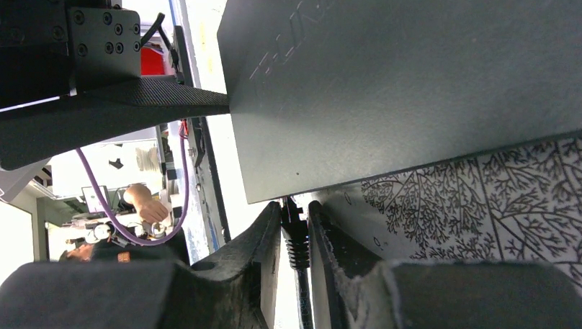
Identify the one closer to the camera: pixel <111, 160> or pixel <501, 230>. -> pixel <501, 230>
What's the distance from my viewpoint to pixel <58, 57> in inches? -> approx. 6.1 inches
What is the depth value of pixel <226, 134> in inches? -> approx. 11.6 inches
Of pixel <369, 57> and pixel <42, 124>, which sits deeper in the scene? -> pixel <42, 124>
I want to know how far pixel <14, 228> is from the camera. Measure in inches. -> approx. 120.9 inches
